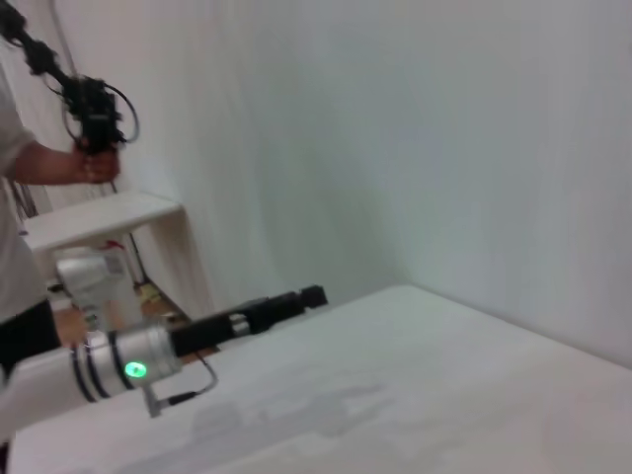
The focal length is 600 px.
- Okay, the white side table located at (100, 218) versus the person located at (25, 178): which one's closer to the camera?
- The person is nearer the lens.
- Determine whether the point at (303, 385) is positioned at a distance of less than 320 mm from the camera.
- No.
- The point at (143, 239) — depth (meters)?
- 2.903 m, roughly.
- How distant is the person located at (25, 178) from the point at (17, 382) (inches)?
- Straight line: 26.7 in.
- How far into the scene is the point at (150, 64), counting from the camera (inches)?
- 71.6 in.
